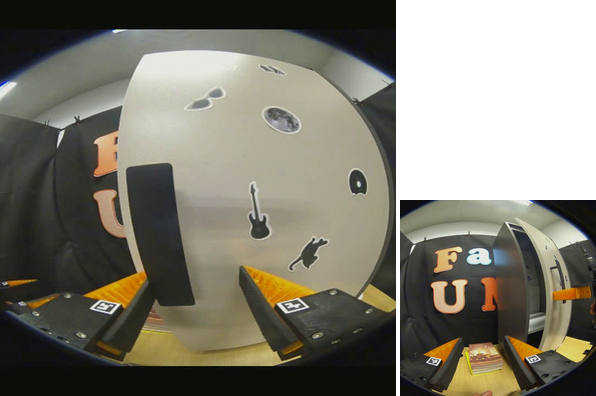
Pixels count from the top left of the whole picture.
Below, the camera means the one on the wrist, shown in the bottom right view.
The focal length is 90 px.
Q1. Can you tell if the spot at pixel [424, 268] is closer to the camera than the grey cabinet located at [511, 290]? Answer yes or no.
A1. No

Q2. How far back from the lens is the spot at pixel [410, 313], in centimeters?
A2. 42.6 centimeters

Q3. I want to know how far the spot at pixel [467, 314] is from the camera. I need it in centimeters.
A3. 65.2 centimeters

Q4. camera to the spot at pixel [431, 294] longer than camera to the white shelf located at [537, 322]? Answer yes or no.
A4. Yes

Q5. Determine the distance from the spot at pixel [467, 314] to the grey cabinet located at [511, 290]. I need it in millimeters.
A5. 437 millimeters

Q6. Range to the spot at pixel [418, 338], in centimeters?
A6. 43.3 centimeters

